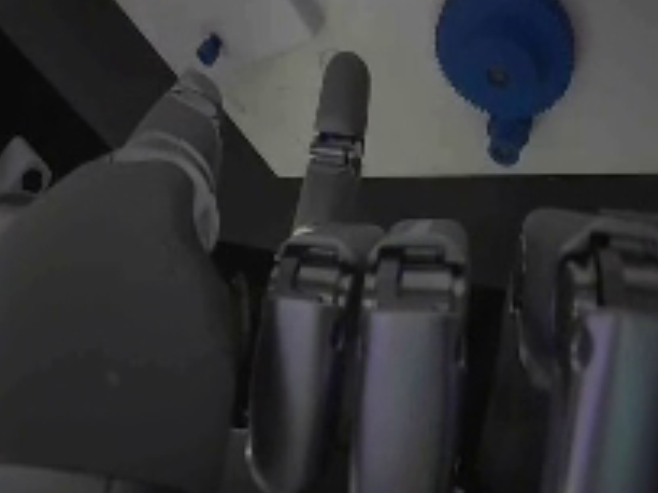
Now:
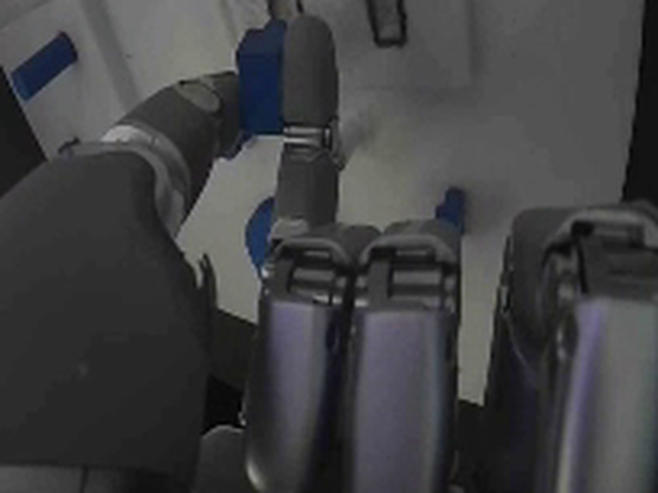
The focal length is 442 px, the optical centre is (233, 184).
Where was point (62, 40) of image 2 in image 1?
out of view
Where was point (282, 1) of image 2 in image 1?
out of view
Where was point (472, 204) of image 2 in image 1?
out of view
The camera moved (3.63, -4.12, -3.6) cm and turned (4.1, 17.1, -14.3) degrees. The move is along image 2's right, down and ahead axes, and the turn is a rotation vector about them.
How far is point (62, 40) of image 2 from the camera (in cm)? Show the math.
Match in image 1: out of view, so can't triangulate
Depth ≈ 23.8 cm
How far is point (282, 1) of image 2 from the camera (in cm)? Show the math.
Match in image 1: out of view, so can't triangulate
Depth ≈ 15.3 cm
